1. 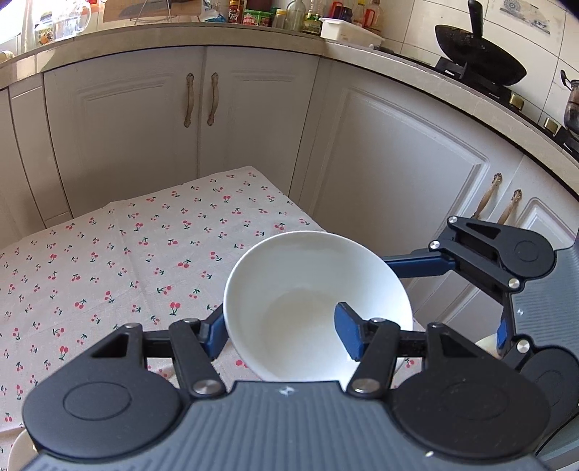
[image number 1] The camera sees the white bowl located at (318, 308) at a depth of 179 mm.
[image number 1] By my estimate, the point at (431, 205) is 618 mm from the camera.
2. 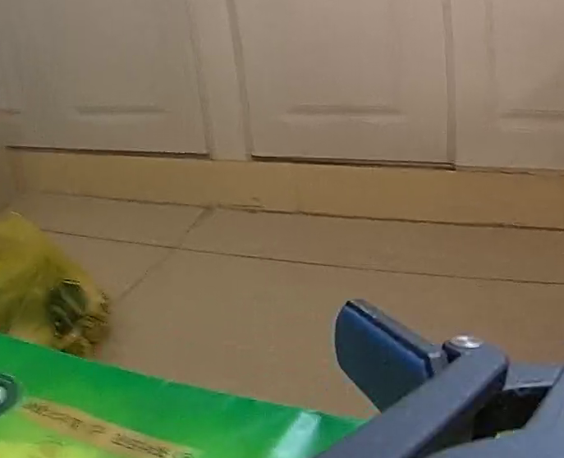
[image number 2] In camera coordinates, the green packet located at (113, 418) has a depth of 229 mm.
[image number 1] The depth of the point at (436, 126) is 526 mm.
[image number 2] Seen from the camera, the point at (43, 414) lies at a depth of 230 mm.
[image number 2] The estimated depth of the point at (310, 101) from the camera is 1049 mm.
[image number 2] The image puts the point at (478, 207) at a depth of 1021 mm.
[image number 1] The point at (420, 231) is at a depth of 669 mm.
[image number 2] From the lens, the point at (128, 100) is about 1179 mm away.
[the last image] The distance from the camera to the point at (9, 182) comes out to 1322 mm.
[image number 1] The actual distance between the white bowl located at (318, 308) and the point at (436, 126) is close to 577 mm.
